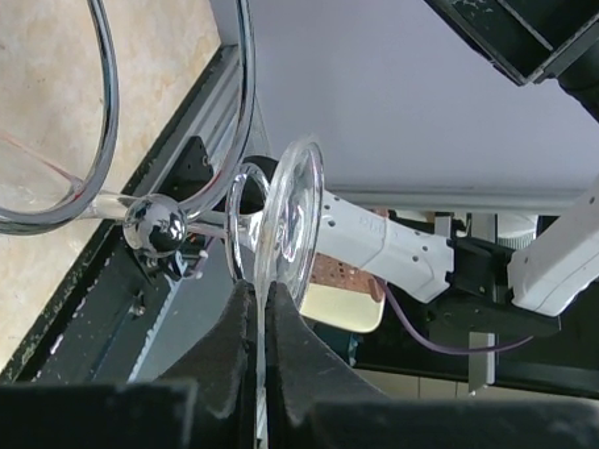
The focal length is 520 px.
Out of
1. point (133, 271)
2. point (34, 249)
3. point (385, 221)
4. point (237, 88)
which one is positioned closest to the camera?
point (34, 249)

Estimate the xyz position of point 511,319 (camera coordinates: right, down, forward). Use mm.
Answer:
(224, 101, 561)

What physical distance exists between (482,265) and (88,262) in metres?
0.409

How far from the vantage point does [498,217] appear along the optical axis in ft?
2.977

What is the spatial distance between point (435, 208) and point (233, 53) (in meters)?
0.427

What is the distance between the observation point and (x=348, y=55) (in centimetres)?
76.3

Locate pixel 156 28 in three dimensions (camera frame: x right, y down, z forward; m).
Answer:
(-0.159, -0.217, 0.558)

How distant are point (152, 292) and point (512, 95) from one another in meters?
0.565

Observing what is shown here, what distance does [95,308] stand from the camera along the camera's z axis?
18.69 inches

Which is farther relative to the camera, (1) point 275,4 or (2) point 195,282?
(1) point 275,4

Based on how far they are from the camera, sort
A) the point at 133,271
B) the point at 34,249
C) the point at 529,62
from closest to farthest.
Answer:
the point at 529,62, the point at 34,249, the point at 133,271

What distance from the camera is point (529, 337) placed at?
0.578 meters

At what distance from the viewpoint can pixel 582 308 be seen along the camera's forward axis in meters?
4.428

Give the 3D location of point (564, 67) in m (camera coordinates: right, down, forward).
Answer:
(0.166, -0.098, 0.334)

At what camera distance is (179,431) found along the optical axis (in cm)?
3.3

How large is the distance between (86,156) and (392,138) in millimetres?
530

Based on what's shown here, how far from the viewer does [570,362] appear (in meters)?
4.202

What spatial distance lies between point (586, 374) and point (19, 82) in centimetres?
465.8

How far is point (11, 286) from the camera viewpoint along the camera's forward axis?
14.91 inches

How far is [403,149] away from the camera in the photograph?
2.827ft

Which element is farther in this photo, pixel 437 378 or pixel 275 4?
pixel 437 378

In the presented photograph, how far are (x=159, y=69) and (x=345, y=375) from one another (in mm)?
553

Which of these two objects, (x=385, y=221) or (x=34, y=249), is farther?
(x=385, y=221)
